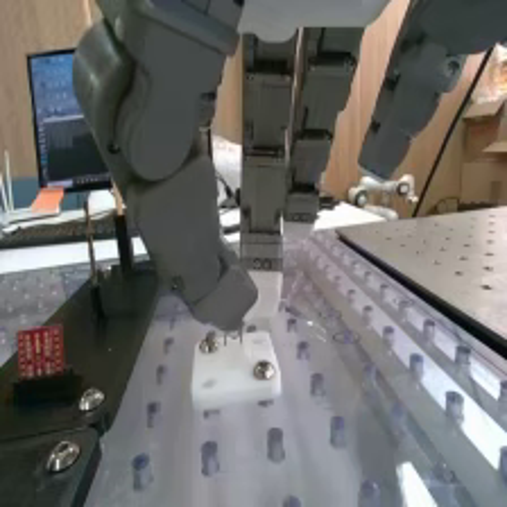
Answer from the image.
1. I'd like to know the distance between the small white block and the red board. Round it.
Around 3 in.
